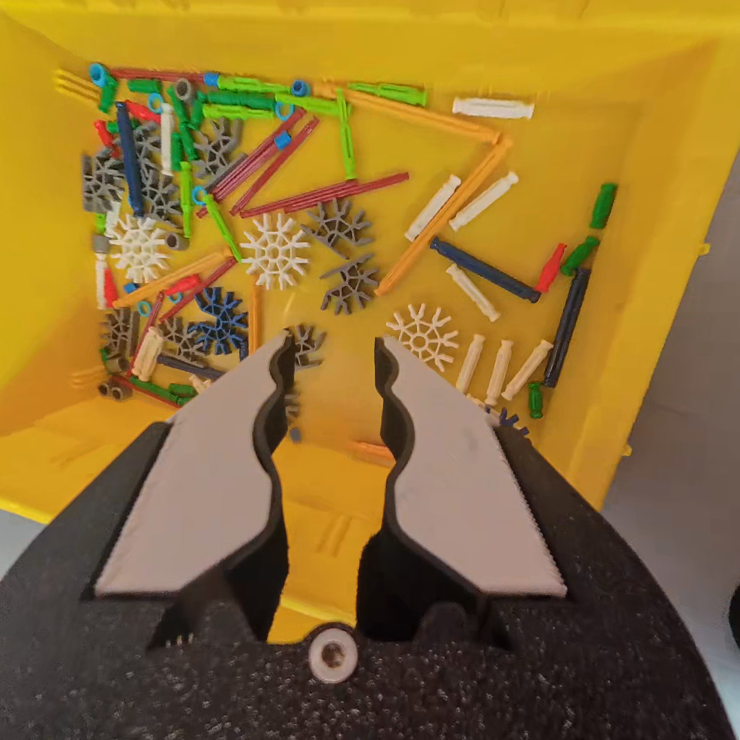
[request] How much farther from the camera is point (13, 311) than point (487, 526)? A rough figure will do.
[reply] 13 cm
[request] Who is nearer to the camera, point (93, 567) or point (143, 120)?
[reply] point (93, 567)
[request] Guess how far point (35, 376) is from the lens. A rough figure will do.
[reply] 22 cm
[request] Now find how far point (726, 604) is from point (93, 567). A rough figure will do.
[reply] 29 cm
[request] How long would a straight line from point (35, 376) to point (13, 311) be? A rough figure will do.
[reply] 4 cm
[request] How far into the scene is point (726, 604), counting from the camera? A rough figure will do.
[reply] 23 cm
